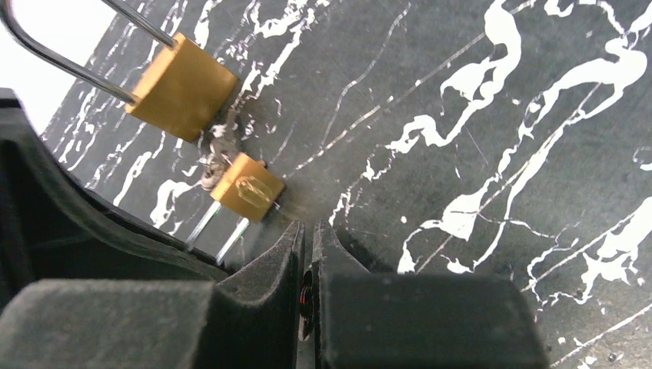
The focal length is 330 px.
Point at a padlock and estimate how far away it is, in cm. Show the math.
Position in the image: (247, 190)
Edge pixels: (224, 173), (271, 205)
Size in pixels = sqrt((271 - 224)^2 + (205 - 173)^2) = 57 px
Physical size ≈ 2.9 cm
Depth = focal length * physical size / size in pixels = 330 * 2.9 / 57 = 16.8 cm
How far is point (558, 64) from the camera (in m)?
0.130
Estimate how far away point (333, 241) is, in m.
0.114
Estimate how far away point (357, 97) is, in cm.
17.3
